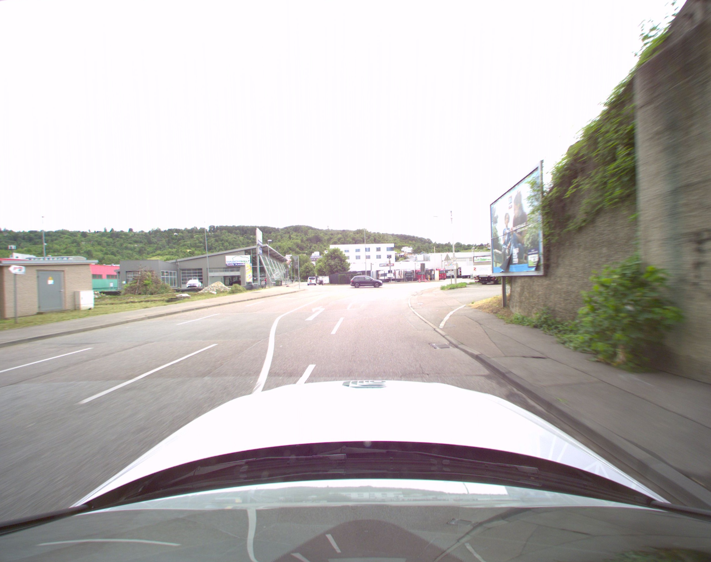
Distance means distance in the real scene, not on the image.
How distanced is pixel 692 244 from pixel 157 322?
14256 millimetres

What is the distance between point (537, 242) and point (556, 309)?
1.77m

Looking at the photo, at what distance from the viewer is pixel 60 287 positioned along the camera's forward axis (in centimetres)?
1542

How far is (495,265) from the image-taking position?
10.0 m

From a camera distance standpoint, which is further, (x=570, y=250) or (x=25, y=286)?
(x=25, y=286)

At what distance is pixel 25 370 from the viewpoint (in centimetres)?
489

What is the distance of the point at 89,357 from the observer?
555cm

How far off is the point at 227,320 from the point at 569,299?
415 inches

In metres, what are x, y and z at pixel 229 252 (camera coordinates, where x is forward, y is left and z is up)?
(58.27, 28.62, 5.78)

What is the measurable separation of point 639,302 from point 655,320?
0.93 ft

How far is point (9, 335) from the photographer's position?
7.86 metres

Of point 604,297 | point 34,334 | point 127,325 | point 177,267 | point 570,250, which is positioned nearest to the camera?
point 604,297

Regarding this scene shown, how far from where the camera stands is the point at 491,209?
10242mm

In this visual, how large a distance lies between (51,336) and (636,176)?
14535mm

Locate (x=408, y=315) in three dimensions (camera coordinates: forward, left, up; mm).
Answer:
(10684, -1911, -1424)

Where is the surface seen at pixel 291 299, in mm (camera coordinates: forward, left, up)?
(20137, 5249, -1496)

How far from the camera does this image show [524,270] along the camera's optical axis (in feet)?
25.1

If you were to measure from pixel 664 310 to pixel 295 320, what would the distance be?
29.9ft

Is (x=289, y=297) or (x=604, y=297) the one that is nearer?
(x=604, y=297)

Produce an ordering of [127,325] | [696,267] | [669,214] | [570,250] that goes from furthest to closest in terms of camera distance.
[127,325] > [570,250] > [669,214] > [696,267]

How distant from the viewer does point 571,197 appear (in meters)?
5.92

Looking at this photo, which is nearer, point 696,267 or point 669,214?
point 696,267

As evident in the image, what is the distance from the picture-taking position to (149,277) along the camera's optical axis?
92.4 feet
